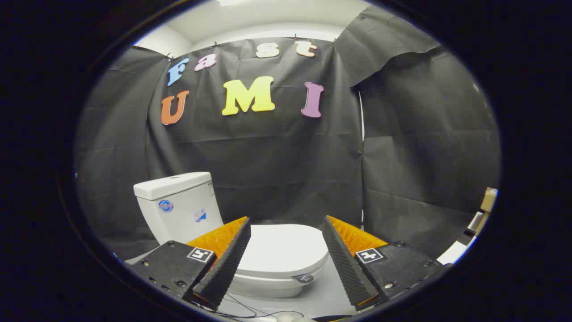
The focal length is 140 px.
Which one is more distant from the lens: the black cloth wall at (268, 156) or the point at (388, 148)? The black cloth wall at (268, 156).
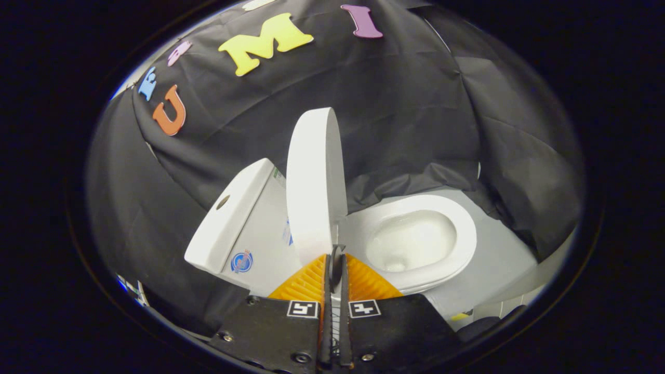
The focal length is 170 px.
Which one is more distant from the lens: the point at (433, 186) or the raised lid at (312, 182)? The point at (433, 186).
